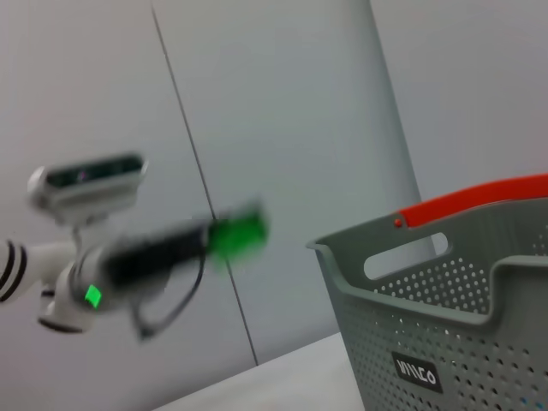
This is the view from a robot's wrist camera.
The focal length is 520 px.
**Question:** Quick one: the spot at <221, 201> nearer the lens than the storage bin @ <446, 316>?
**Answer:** Nope.

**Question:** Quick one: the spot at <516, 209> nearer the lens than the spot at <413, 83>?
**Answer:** Yep.

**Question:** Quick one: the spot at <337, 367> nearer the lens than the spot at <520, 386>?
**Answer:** Nope.

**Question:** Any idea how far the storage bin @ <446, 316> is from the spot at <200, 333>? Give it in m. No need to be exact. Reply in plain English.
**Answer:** From the storage bin @ <446, 316> to the spot at <200, 333> it is 0.56 metres.

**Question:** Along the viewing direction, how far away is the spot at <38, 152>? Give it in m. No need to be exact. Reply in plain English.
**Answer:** The spot at <38, 152> appears at a camera distance of 0.74 metres.

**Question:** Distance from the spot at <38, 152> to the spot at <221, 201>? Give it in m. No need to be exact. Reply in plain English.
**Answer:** distance from the spot at <221, 201> to the spot at <38, 152> is roughly 0.27 metres

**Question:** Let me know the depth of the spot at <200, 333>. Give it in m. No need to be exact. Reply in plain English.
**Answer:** The depth of the spot at <200, 333> is 0.81 metres.

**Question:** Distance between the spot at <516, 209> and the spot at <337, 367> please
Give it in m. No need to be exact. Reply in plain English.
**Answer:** Going straight from the spot at <516, 209> to the spot at <337, 367> covers 0.31 metres.

